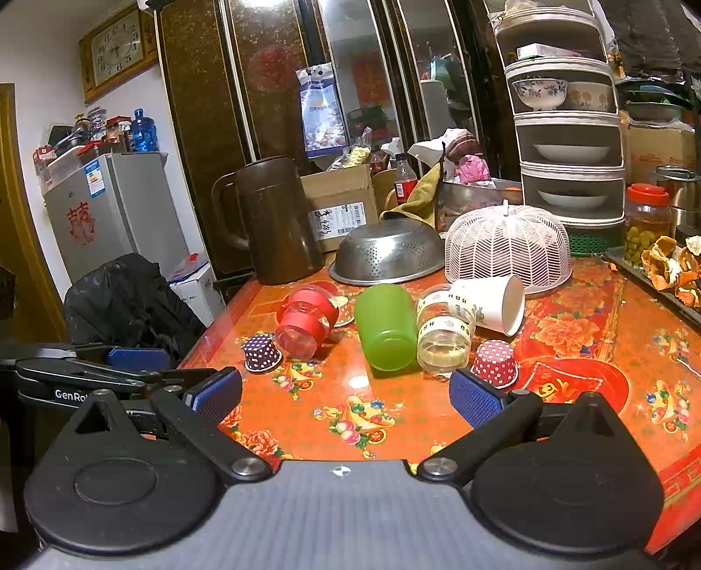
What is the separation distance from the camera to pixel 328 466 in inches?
2.27

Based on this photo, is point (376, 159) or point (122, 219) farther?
point (122, 219)

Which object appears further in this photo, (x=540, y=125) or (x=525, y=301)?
(x=540, y=125)

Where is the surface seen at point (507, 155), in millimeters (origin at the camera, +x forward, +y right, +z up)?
(1093, 637, 542)

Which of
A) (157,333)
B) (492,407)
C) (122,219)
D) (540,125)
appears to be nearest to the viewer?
(492,407)

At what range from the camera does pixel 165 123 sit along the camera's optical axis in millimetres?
1485

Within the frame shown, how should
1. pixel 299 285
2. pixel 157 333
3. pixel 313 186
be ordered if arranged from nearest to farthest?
pixel 299 285
pixel 313 186
pixel 157 333

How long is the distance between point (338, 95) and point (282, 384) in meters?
1.05

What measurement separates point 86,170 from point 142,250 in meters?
0.48

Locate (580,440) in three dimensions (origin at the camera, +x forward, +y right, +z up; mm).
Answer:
(54, 53, -34)

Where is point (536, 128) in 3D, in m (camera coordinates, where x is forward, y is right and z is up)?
(0.472, 0.354, 0.304)

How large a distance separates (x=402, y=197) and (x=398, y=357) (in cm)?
53.1

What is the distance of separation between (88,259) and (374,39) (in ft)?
5.11

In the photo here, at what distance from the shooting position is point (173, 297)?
42.32 inches

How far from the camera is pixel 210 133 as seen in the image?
1.10m

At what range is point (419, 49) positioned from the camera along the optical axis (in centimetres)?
96.6

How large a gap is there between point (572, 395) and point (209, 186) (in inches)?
51.94

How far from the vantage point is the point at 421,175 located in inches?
30.18

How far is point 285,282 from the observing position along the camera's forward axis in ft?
2.18

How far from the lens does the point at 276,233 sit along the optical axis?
63.6cm

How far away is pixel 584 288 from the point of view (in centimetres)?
39.2

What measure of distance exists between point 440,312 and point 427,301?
0.02m

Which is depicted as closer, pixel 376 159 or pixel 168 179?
pixel 376 159
